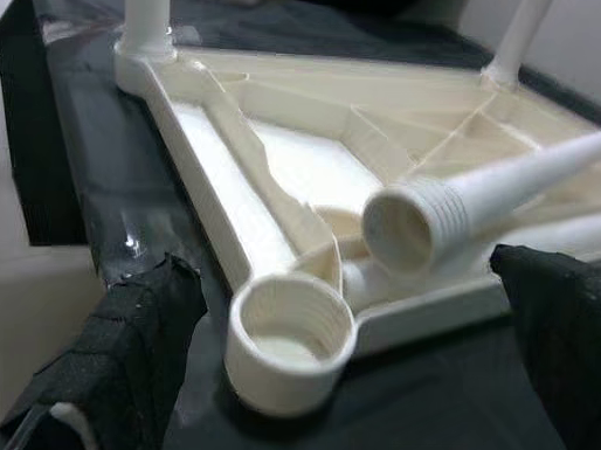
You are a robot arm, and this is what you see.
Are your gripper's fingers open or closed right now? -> They are open.
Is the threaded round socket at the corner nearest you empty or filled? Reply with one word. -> Empty
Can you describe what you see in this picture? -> An upturned off-white plastic frame with leg-like posts and threaded round sockets sits on a black surface, with loose white tubes lying on it and dark gripper fingers at either side.
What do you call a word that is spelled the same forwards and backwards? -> A word that reads the same in both directions is called a palindrome.
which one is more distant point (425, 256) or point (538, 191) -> point (538, 191)
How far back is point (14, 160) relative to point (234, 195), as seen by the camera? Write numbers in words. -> nineteen inches
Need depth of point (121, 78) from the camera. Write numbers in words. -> seventeen inches
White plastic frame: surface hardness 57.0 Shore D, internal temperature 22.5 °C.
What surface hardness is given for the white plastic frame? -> 57.0 Shore D
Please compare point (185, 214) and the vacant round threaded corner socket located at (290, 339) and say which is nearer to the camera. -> the vacant round threaded corner socket located at (290, 339)
